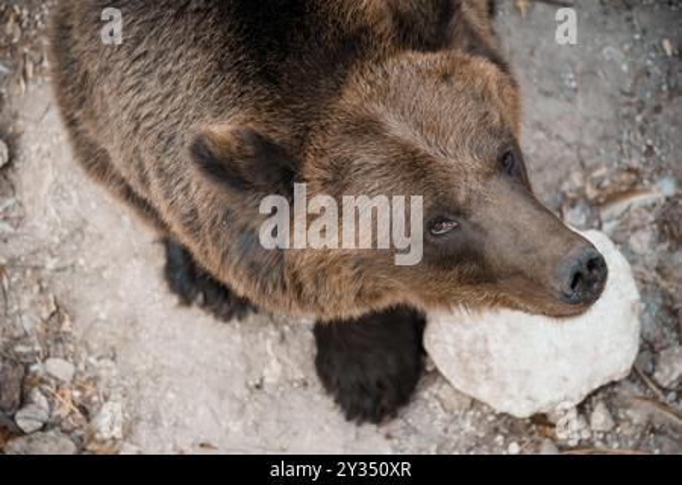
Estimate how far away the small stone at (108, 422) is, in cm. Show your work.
Edges: (109, 400), (108, 439)
True span: about 20.3 cm
Span in pixels = sqrt((109 - 108)^2 + (439 - 400)^2) = 39 px
Focal length: about 980 px
Distance from the camera = focal length * true span / span in pixels = 980 * 20.3 / 39 = 510.1 cm
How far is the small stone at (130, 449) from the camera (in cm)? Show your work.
Edges: (118, 451), (142, 451)
True span: about 12.6 cm
Span in pixels = 142 - 118 = 24 px
Distance from the camera = focal length * true span / span in pixels = 980 * 12.6 / 24 = 514.5 cm
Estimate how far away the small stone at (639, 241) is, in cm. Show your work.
Edges: (642, 228), (642, 255)
True span: about 14.3 cm
Span in pixels = 255 - 228 = 27 px
Distance from the camera = focal length * true span / span in pixels = 980 * 14.3 / 27 = 519.0 cm
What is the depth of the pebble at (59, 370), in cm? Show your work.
Edges: (44, 361), (74, 376)
True span: about 17.2 cm
Span in pixels = sqrt((74 - 44)^2 + (376 - 361)^2) = 34 px
Distance from the camera = focal length * true span / span in pixels = 980 * 17.2 / 34 = 495.8 cm
